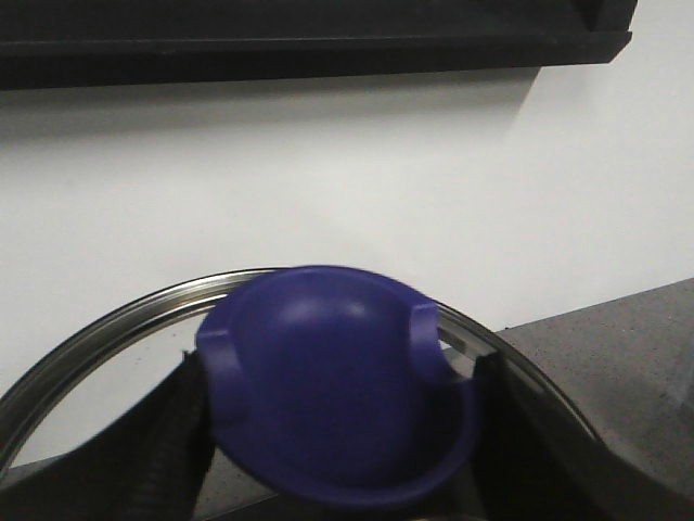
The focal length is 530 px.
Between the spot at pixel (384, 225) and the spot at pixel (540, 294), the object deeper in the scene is the spot at pixel (540, 294).
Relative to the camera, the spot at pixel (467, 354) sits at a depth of 6.9in.
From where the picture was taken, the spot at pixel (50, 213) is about 13.3in away.
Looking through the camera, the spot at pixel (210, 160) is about 14.4in away.
